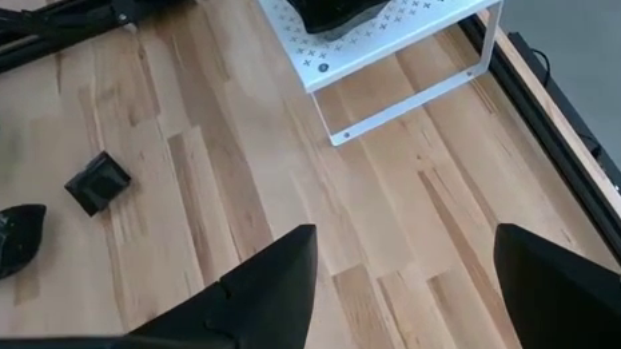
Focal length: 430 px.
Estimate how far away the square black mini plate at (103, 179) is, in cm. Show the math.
Actual size ~ 6.0 cm
Edge pixels: (79, 202), (116, 165)
Size in pixels = sqrt((116 - 79)**2 + (202 - 165)**2) = 52 px
Depth = focal length * actual size / size in pixels = 430 * 6.0 / 52 = 49.6 cm
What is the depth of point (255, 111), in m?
0.554
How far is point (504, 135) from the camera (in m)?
0.504
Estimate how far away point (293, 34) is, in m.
0.421
